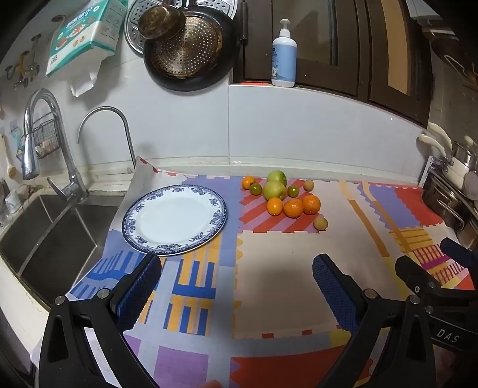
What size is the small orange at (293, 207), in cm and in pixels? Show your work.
Physical size ≈ 3.7 cm
Edge pixels: (293, 199), (293, 218)
Size in pixels = 218 - 199 = 19 px
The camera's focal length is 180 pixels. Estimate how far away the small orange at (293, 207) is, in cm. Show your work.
Distance from the camera = focal length · physical size / size in pixels = 180 · 3.7 / 19 = 35.1 cm
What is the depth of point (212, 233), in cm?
31.2
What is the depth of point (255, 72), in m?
0.392
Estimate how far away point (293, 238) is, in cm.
31.8
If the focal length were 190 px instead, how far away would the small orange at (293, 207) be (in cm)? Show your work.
Distance from the camera = focal length · physical size / size in pixels = 190 · 3.7 / 19 = 37.0 cm
